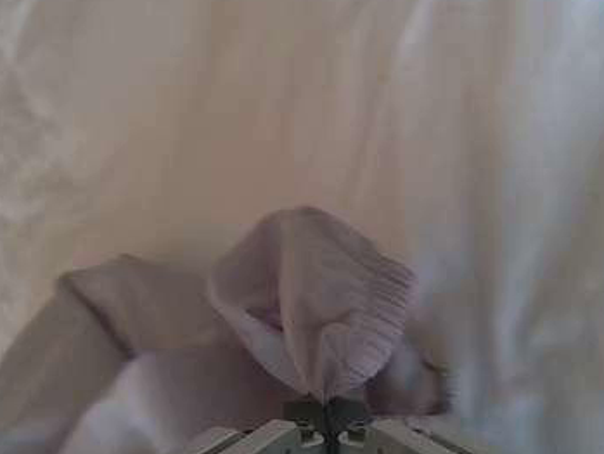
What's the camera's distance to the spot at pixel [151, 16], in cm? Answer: About 58.7 cm from the camera.
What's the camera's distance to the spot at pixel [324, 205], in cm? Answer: About 37.1 cm from the camera.
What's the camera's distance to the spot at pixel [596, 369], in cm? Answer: About 24.3 cm from the camera.
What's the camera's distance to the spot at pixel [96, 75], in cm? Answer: About 67.9 cm from the camera.
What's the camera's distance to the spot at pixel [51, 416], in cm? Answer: About 41.7 cm from the camera.
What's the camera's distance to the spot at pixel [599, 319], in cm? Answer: About 24.4 cm from the camera.
